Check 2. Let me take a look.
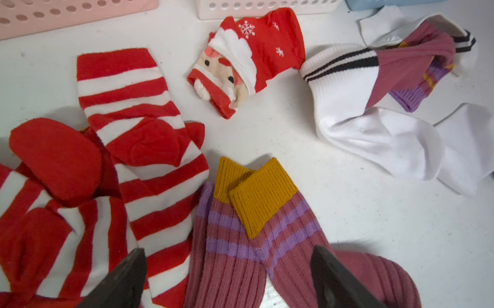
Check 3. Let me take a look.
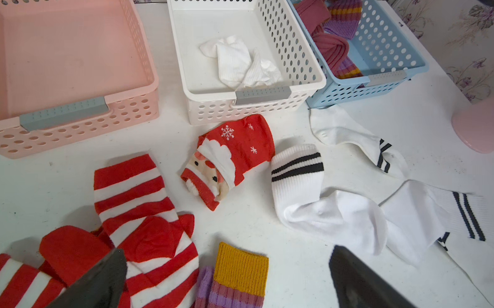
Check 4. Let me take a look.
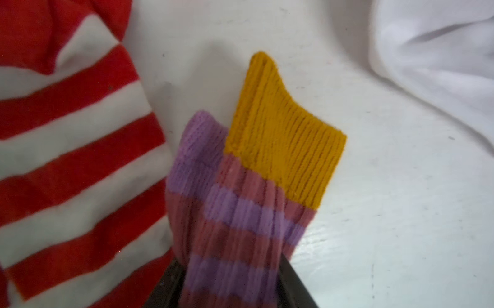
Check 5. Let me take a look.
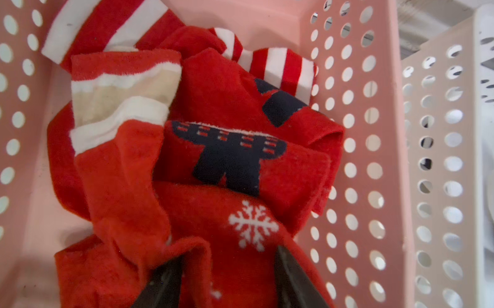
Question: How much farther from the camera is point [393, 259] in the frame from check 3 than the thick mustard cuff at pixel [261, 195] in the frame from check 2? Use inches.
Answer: 4.9 inches

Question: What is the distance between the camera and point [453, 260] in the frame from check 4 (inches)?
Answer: roughly 5.3 inches

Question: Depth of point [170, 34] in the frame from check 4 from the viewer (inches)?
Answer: roughly 3.9 inches

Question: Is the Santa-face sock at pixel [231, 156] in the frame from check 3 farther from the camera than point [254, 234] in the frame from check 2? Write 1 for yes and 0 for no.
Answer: 1

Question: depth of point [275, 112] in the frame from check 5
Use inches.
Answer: roughly 5.0 inches

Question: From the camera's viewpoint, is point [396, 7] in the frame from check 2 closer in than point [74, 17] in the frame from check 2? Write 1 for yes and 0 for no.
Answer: 0

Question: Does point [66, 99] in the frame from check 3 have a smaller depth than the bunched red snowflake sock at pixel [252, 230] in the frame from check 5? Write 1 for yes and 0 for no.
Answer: 0

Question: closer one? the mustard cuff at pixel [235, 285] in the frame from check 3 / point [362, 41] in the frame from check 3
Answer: the mustard cuff at pixel [235, 285] in the frame from check 3

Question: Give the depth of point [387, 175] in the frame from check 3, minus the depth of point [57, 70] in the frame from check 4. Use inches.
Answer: 12.3 inches

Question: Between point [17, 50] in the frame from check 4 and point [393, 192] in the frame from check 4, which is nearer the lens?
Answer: point [17, 50] in the frame from check 4

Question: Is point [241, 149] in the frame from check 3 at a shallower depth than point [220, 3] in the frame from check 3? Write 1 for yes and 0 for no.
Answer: 1

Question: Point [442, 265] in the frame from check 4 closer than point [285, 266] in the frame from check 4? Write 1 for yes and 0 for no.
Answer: 0

